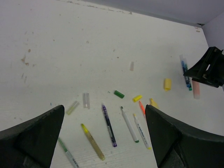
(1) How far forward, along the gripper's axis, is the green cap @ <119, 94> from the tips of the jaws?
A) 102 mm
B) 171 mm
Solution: B
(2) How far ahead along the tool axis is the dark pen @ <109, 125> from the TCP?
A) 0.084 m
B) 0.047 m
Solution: A
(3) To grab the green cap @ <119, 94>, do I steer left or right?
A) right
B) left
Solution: A
